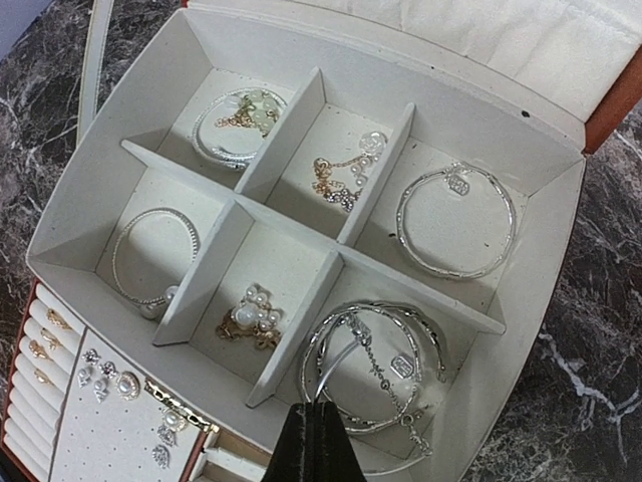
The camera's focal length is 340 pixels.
[request] What's the distance from my viewpoint to pixel (232,125) in centimeters? Number only.
[reply] 19.6
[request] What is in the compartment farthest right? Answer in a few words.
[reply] A silver bangle with a charm
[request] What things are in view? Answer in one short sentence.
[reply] A jewelry box with bracelets, gold chains, pearls, earrings and rings sits on a dark marbled surface, with a black gripper at the bottom edge.
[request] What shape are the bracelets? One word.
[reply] Round
